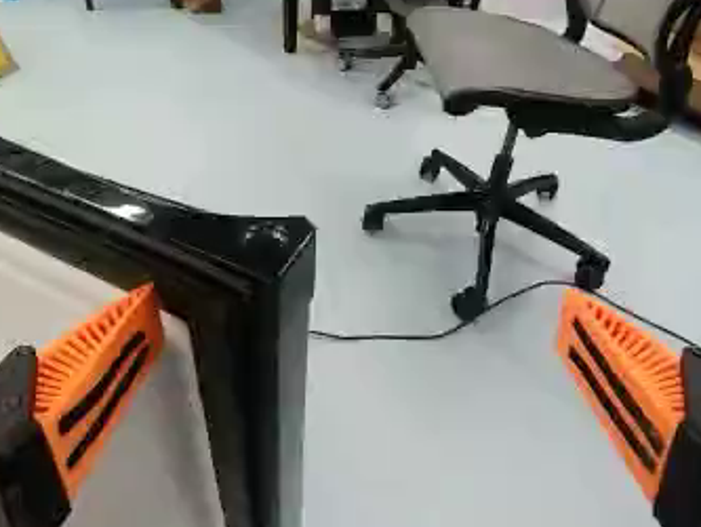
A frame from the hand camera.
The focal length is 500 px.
In the actual world, the spot at (628, 260) is how far from the spot at (542, 1)? Use m.
The distance is about 2.85 metres.
Determine the distance from the spot at (5, 60) to the spot at (312, 161). Use m.
It's about 1.36 metres.
Let me know the depth of the spot at (628, 260). Use m.
I'd say 1.41 metres.
which one closer to camera, the spot at (312, 161) or the spot at (645, 13)?
The closer one is the spot at (645, 13).
What depth would a depth sensor at the camera report for the spot at (5, 60)? Use m.
1.92 metres, roughly.
If I'm looking through this camera, how far away is the spot at (678, 213)? Use m.
It's 1.60 metres away.
